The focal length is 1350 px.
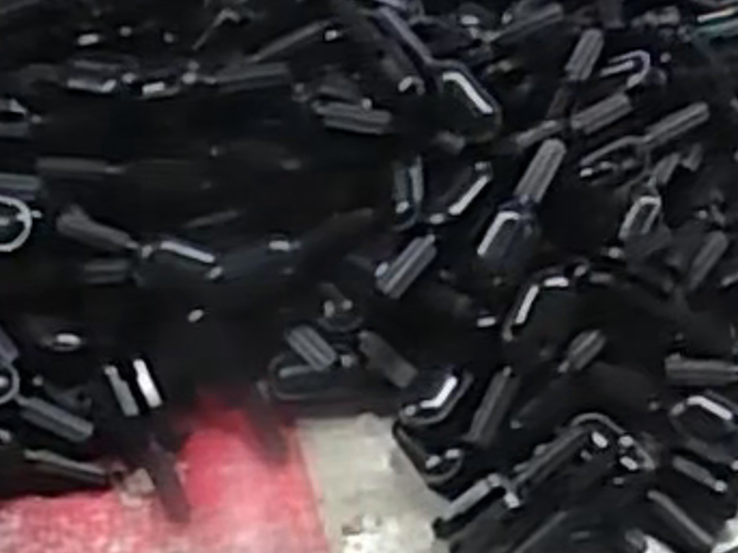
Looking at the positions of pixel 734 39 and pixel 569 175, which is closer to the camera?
pixel 569 175

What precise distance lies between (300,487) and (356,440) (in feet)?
0.060

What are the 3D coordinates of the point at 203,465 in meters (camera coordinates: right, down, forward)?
(-0.041, 0.047, 0.336)

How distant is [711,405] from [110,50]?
174 millimetres

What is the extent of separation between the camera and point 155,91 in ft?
1.083

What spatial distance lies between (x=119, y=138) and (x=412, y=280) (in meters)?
0.083

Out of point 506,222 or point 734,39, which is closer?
point 506,222

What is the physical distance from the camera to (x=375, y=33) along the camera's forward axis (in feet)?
1.116

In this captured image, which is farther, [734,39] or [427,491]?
[734,39]

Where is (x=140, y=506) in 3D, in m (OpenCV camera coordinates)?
(-0.055, 0.056, 0.332)

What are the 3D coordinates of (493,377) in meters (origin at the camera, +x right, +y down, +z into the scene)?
(0.029, 0.023, 0.312)

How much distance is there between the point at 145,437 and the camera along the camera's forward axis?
0.330 meters

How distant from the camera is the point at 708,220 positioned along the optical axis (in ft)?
1.131

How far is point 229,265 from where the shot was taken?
0.330m

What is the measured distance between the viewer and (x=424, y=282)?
31.7 cm

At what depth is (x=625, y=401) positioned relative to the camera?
328 mm

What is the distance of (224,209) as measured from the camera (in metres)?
0.344

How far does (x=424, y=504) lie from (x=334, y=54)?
0.116 m

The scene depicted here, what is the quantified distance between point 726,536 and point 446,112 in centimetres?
12.3

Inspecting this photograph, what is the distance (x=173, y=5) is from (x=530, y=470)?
0.512 feet

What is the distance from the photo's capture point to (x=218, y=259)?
1.084ft
